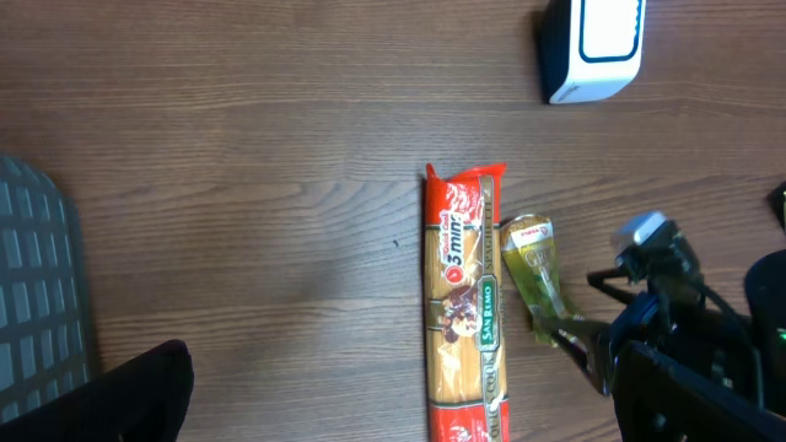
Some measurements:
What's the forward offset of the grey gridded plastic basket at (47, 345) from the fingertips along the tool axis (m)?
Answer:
Still 0.144 m.
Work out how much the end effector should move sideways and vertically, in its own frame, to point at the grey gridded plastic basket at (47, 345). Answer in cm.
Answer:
Move the gripper 24.9 cm left and 13.2 cm down.
